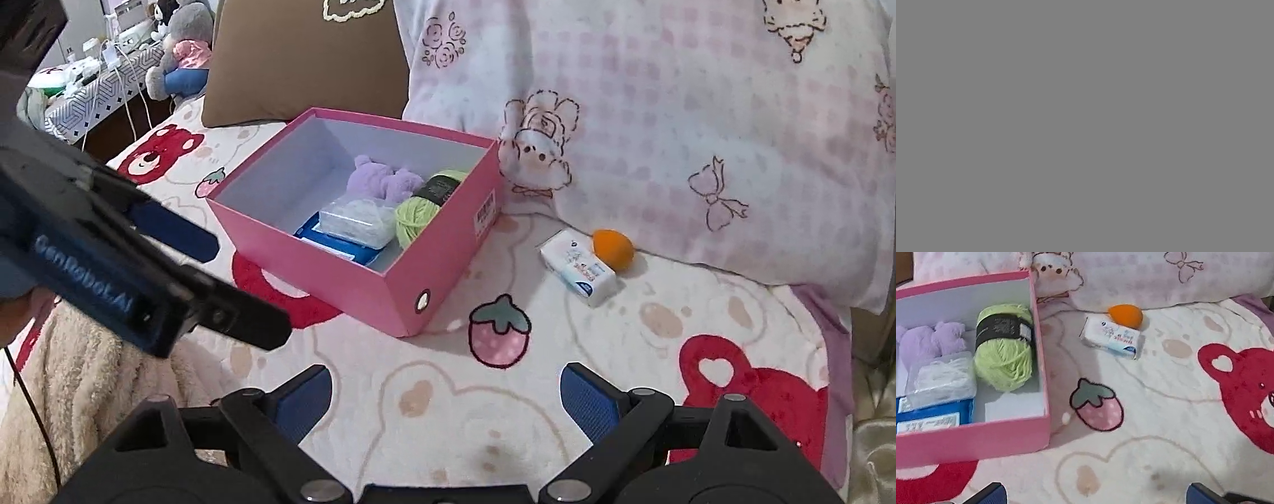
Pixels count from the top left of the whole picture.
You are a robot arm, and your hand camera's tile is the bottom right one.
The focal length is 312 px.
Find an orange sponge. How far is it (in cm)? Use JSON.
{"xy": [1125, 315], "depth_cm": 45.7}
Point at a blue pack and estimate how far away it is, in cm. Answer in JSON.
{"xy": [928, 419], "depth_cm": 36.0}
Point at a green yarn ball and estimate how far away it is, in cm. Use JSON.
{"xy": [1005, 353], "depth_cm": 35.6}
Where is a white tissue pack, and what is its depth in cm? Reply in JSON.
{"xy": [1112, 337], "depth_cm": 44.6}
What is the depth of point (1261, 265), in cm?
46.5
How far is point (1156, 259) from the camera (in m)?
0.435
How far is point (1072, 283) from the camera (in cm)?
42.8
